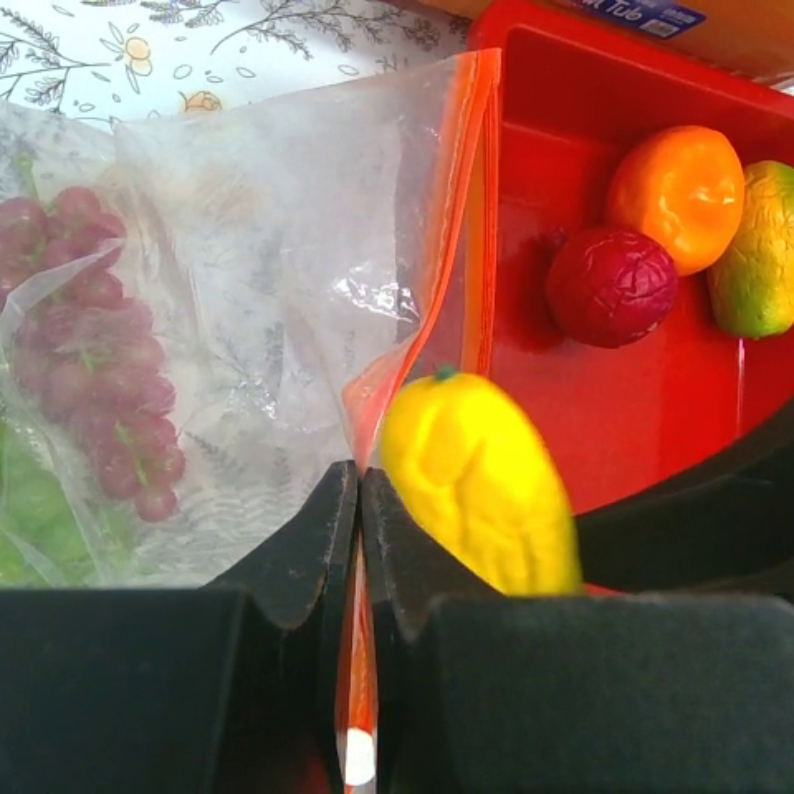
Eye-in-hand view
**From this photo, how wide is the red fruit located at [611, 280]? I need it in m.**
The real width of the red fruit located at [611, 280] is roughly 0.064 m.

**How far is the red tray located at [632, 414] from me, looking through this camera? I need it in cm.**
The red tray located at [632, 414] has a depth from the camera of 41.4 cm.

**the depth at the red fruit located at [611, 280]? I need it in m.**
Relative to the camera, the red fruit located at [611, 280] sits at a depth of 0.331 m.

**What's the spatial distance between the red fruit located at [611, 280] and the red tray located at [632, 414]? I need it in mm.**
The estimated distance from the red tray located at [632, 414] to the red fruit located at [611, 280] is 118 mm.

